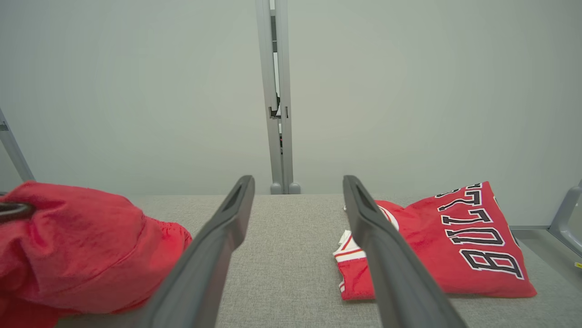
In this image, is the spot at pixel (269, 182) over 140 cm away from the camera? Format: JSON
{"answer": false}
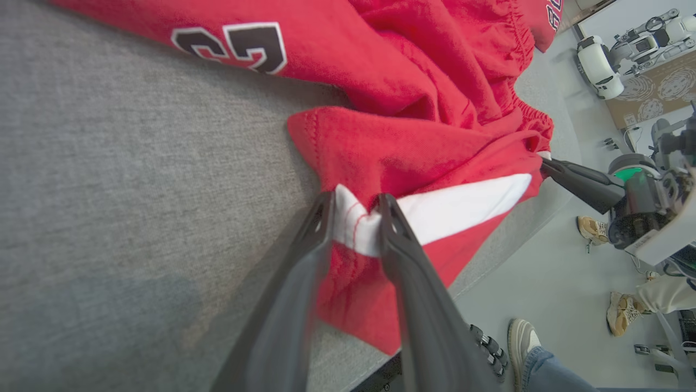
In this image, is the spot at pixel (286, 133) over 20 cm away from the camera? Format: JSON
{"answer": false}
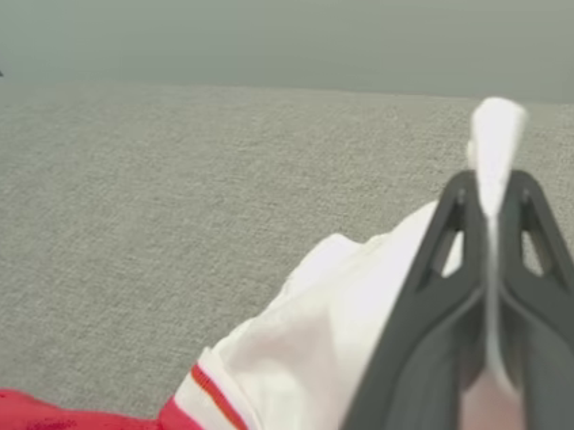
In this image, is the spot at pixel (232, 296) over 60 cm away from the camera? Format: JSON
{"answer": false}
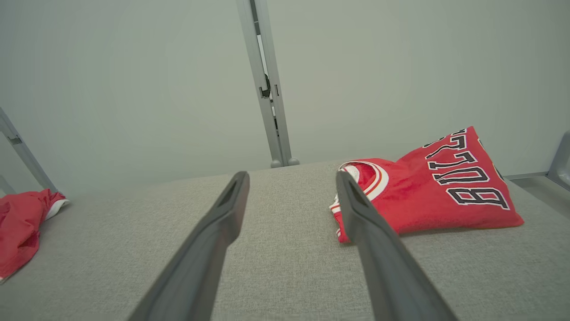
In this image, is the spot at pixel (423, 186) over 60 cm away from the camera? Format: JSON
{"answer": false}
